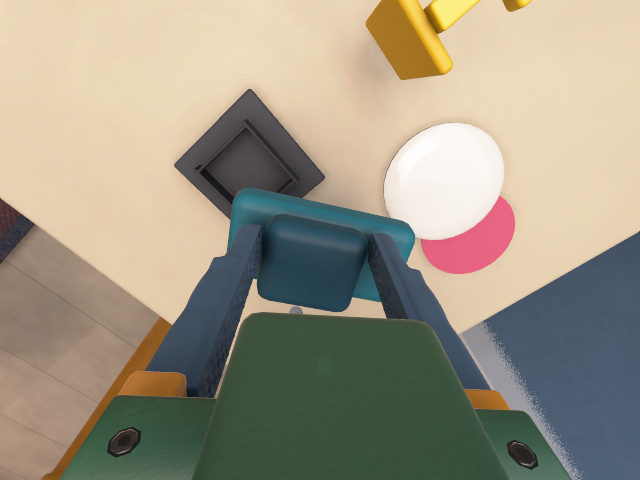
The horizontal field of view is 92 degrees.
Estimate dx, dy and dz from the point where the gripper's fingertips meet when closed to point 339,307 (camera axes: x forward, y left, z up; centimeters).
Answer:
(0.5, -1.3, -3.6)

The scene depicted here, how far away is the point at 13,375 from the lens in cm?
148.5

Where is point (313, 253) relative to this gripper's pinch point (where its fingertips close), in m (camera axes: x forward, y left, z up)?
(-0.011, 0.001, -0.005)

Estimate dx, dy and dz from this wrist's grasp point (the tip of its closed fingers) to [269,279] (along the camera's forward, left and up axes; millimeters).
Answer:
(-4, 25, -19)

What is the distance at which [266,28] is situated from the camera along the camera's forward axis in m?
0.26

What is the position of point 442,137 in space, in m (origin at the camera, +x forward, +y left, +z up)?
(0.288, -0.113, 0.095)

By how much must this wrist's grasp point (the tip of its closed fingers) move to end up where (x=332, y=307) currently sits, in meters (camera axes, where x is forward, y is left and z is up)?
(0.005, -0.009, -0.036)

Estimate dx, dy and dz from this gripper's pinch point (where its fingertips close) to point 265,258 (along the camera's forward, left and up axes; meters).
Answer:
(-0.007, 0.026, -0.008)

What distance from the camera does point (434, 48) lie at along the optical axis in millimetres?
158

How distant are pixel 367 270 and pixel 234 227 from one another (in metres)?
0.08

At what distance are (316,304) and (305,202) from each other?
0.06 meters

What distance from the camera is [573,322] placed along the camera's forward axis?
2.647ft

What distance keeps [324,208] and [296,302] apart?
55 millimetres

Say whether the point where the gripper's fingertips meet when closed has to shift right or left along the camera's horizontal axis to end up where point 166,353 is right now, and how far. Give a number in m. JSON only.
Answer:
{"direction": "left", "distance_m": 0.038}

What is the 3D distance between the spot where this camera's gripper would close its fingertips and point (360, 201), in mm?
165

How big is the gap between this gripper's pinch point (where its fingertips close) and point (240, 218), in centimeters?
4.4

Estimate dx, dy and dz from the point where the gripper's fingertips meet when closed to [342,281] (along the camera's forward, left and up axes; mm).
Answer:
(-3, -14, -20)

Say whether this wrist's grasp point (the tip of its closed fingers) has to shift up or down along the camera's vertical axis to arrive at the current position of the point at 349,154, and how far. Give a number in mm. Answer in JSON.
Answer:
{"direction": "up", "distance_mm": 84}

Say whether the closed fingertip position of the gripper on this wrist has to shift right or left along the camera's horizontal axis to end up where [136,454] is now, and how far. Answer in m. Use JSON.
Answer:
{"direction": "left", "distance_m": 0.027}

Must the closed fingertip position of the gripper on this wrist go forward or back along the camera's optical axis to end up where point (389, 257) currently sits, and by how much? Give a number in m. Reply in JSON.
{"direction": "back", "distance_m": 0.027}
